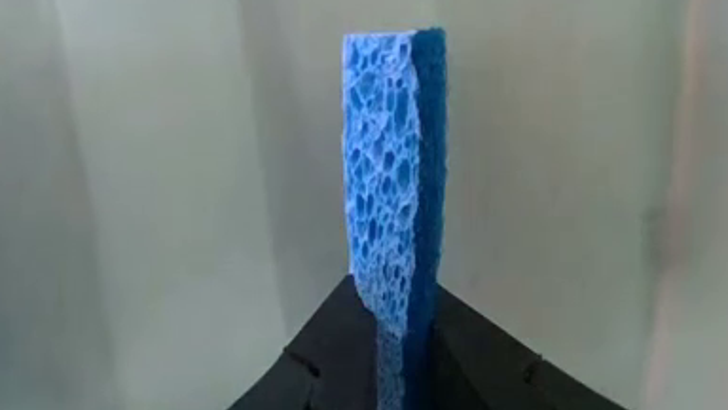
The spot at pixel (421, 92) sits 81 mm from the camera.
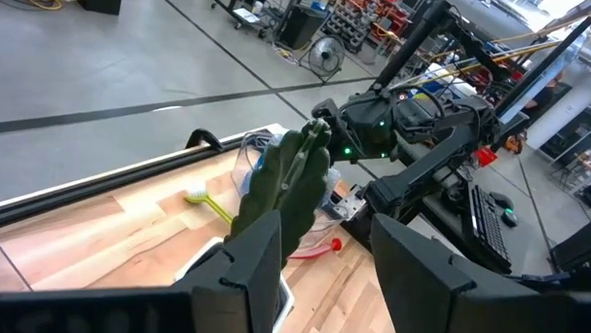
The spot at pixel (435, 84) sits 1238 mm from the camera.
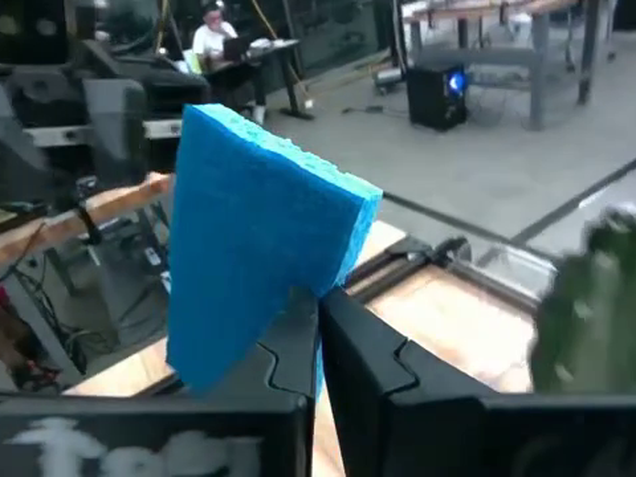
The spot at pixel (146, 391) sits 626 mm from the camera.
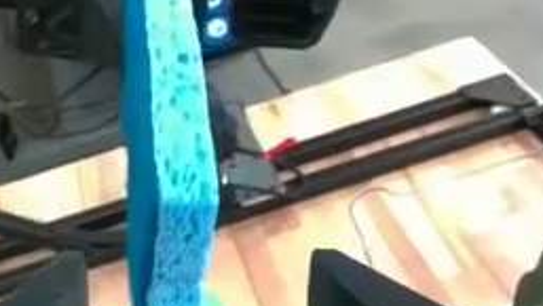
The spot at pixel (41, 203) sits 814 mm from the camera.
